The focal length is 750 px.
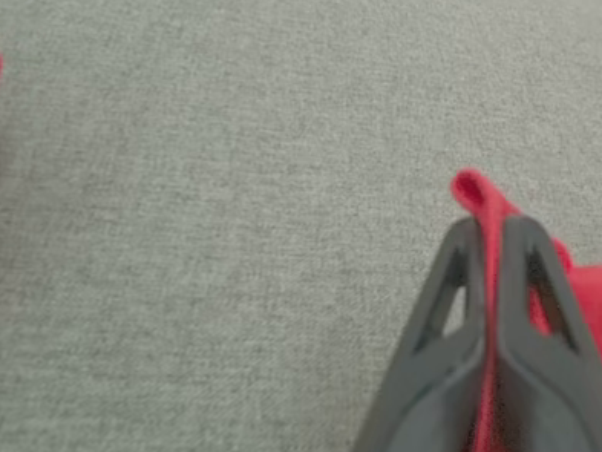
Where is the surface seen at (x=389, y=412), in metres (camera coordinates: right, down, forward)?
(0.009, 0.018, 0.073)

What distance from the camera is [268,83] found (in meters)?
0.22

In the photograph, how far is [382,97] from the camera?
21.8cm

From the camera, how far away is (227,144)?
19.5 cm

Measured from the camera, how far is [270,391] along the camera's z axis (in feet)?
0.49

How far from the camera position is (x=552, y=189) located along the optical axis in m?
0.20

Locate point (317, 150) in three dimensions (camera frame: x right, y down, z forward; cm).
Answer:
(0.4, -1.9, 19.8)

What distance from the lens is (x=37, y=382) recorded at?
5.79 inches

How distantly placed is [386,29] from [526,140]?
0.07 m

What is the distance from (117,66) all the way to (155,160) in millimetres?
40

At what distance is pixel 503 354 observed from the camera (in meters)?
0.08

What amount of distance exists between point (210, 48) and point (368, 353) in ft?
0.37

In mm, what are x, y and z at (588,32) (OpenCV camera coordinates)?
(113, -77, 279)

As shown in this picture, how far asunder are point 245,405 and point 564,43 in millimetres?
188

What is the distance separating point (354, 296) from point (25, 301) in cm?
6.3

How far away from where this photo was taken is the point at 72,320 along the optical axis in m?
0.16

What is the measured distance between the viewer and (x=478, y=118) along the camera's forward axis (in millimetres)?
217

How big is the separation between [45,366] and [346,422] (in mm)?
55
